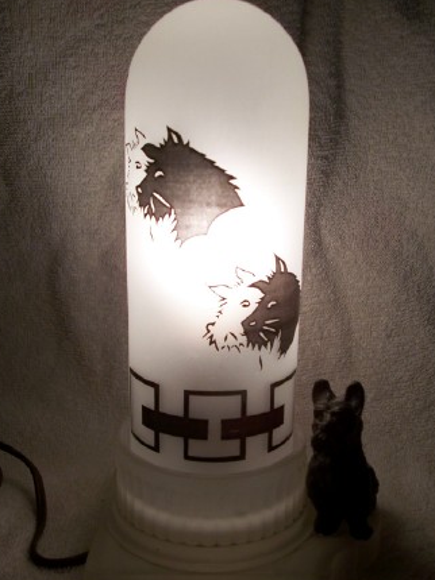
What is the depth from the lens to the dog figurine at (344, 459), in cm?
37.3
